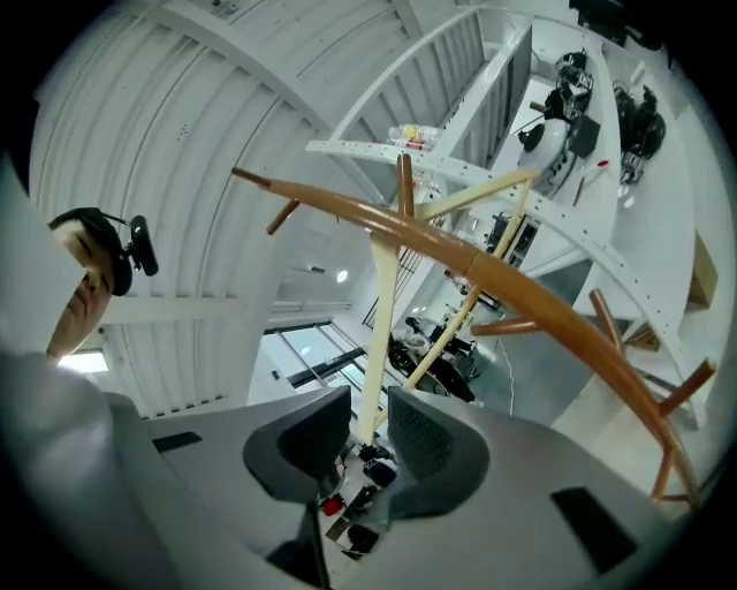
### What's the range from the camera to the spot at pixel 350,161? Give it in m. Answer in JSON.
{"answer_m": 0.638}

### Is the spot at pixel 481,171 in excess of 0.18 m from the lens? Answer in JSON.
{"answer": true}

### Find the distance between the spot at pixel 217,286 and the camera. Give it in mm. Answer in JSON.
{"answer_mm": 1326}

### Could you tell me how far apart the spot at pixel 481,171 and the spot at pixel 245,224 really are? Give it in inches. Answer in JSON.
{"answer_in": 67.4}

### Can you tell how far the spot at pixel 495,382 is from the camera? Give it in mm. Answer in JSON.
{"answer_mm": 1600}

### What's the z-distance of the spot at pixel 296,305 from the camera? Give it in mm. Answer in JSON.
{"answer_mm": 4986}

